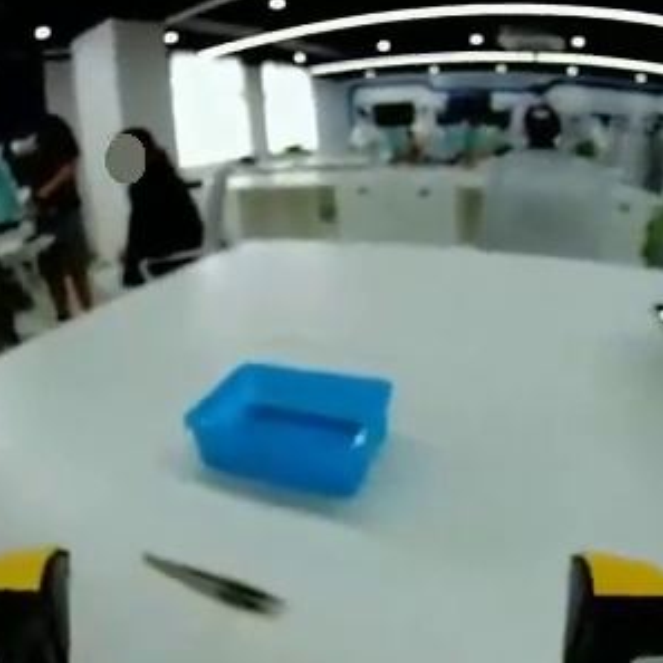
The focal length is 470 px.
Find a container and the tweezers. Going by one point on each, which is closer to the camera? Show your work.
Container: pixel (289, 423), depth ≈ 49.3 cm
Tweezers: pixel (215, 585), depth ≈ 30.5 cm
Comparison: 30.5 < 49.3
Closer: tweezers
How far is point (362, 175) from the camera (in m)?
2.932
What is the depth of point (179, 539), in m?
0.350
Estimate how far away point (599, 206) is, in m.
1.441
